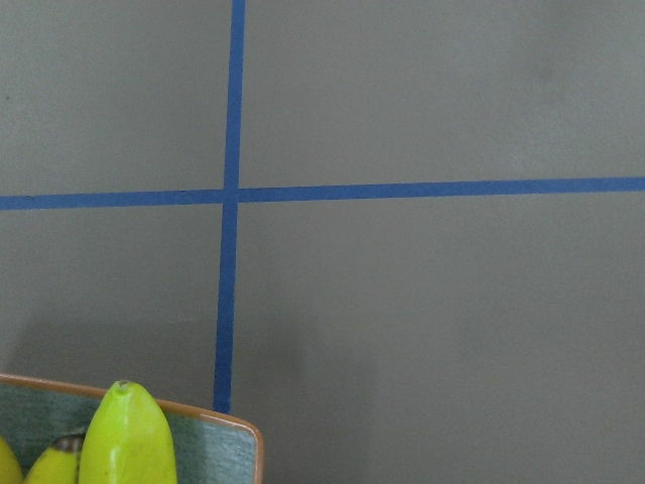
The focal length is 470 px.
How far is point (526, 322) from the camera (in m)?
0.284
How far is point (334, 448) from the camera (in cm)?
26.6
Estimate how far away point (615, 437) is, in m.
0.264
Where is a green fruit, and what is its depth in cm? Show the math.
Position in the image: (128, 449)
Edge pixels: (87, 432), (169, 432)
Size in pixels = 169 - 87 = 82 px
Real size ≈ 3.3 cm
Distance from the camera = focal length * real size / size in pixels = 470 * 3.3 / 82 = 18.9 cm
